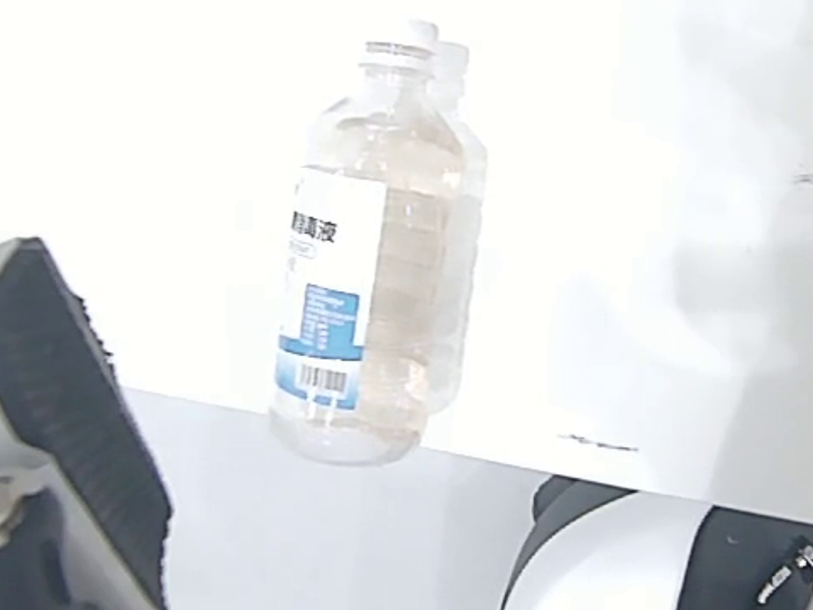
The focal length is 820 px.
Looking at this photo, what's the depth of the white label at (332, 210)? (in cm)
31.2 centimeters from the camera.

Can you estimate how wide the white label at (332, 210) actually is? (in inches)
Something like 1.4 inches.

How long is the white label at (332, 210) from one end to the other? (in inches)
It's about 3.5 inches long.

